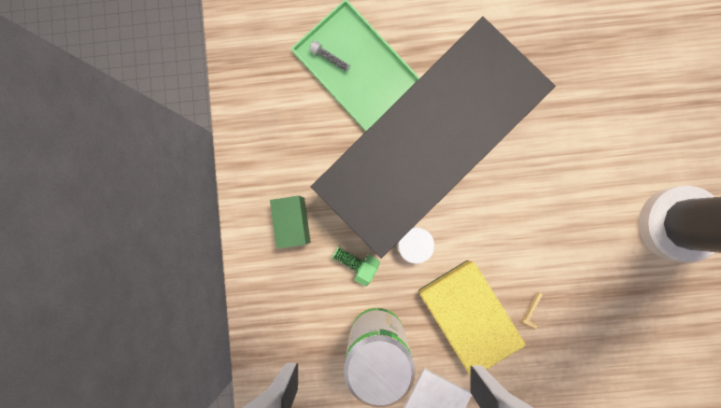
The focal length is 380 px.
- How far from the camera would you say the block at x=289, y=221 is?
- Around 440 millimeters.
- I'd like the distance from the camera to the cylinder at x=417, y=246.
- Around 440 millimeters.
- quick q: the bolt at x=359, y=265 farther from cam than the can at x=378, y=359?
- Yes.
